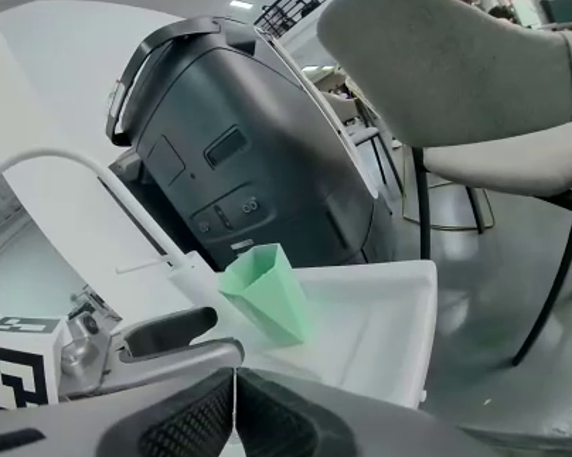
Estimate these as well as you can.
> Compare the surface at (339, 193) with the cup at (268, 293): which one is closer to the camera? Use a full sentence.
The nearer to the camera, of the surface at (339, 193) and the cup at (268, 293), is the cup at (268, 293).
> Compare the surface at (354, 372) with the surface at (122, 125): which one is closer to the camera? Use a full sentence.
The nearer to the camera, of the surface at (354, 372) and the surface at (122, 125), is the surface at (354, 372).
> Compare the surface at (50, 211) with the surface at (244, 265): which one is closer to the camera? Use a full sentence.
The nearer to the camera, of the surface at (50, 211) and the surface at (244, 265), is the surface at (244, 265).
